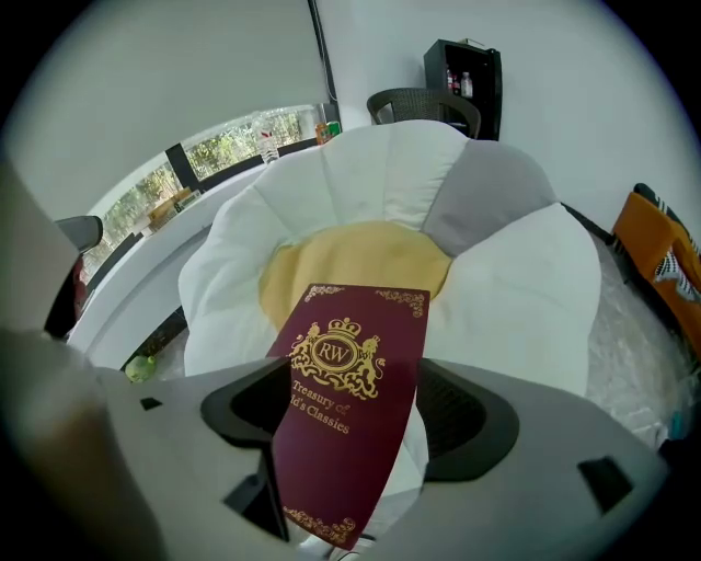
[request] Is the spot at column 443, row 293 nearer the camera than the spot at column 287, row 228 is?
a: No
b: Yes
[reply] b
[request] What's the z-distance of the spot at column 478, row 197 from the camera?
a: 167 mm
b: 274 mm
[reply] b
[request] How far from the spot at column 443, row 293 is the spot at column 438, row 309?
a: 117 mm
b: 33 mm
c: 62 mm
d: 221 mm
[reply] b
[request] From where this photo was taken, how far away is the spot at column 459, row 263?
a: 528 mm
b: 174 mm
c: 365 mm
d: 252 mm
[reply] d
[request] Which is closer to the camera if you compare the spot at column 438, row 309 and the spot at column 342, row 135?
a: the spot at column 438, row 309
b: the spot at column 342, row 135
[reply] a
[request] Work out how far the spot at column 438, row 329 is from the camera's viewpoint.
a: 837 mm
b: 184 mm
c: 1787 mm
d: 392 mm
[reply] b
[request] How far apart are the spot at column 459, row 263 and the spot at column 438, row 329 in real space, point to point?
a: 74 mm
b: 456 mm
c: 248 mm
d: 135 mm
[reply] d
